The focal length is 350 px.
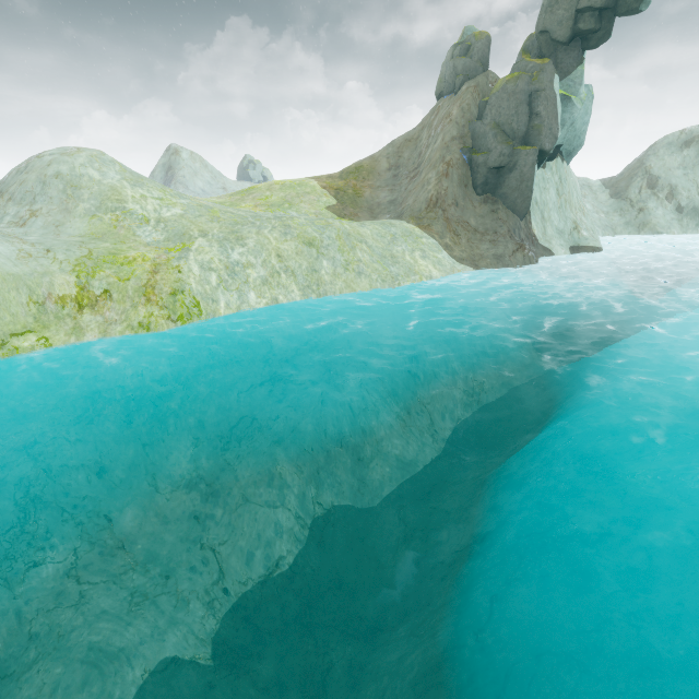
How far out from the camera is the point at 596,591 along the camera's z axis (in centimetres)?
616

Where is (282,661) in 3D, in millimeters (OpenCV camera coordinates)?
(-2077, 9640, 10805)

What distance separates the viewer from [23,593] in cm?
890

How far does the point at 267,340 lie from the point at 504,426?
41.7 ft

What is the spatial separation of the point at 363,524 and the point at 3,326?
50.2ft

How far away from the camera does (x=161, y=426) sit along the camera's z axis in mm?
12828

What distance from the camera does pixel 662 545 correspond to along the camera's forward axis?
20.1 feet

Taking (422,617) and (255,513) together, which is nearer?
(422,617)

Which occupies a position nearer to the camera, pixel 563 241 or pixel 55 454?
pixel 55 454

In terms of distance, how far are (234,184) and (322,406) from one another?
216ft

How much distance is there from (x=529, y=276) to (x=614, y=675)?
2542 cm

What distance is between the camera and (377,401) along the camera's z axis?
15.5m

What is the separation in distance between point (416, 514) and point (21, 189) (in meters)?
25.0

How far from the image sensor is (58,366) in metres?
12.8

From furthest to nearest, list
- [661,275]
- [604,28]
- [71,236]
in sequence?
[661,275]
[604,28]
[71,236]

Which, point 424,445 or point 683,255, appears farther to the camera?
point 683,255

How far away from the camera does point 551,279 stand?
27.8 meters

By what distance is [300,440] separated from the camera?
536 inches

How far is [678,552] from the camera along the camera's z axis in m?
5.87

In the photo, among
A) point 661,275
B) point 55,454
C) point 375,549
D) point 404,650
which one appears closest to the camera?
point 404,650

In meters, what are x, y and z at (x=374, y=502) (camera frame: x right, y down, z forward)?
(0.98, 6.11, 13.92)

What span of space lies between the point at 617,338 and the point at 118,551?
30.0m

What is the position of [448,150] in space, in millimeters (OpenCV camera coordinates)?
(8263, -16664, 29219)
